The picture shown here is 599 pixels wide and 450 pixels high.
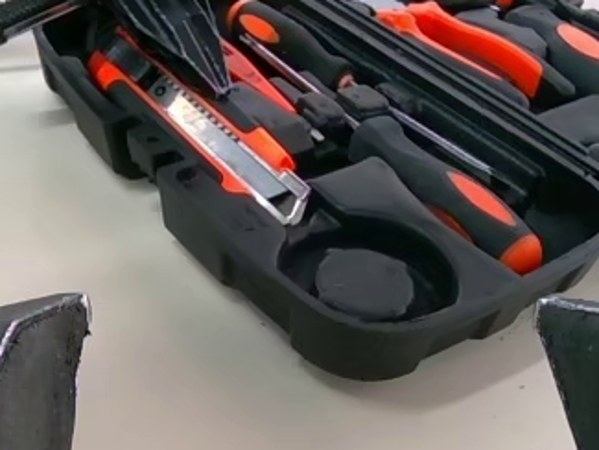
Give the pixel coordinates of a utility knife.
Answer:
(211, 135)

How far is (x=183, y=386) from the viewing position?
0.218 m

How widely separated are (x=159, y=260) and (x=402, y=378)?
0.096 meters

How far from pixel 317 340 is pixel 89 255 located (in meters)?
0.095

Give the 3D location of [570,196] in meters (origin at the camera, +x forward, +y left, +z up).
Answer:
(0.281, -0.102, 0.010)

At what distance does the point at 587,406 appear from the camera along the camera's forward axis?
90 millimetres

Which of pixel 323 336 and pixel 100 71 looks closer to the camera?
pixel 323 336

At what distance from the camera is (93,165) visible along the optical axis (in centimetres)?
29.9

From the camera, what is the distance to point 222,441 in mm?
204

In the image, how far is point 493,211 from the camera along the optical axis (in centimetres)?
25.7

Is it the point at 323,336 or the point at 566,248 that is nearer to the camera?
the point at 323,336

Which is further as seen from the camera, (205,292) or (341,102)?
(341,102)

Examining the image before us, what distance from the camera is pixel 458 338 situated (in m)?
0.232

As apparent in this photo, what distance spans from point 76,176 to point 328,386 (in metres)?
0.138

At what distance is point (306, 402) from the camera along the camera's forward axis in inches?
8.63

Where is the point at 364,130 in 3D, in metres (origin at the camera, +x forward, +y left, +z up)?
(0.295, -0.025, 0.037)

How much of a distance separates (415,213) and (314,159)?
5.7 centimetres

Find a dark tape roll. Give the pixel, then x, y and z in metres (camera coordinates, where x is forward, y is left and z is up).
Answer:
(364, 279), at (0.240, -0.021, -0.018)

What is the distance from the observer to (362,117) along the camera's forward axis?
1.016 ft
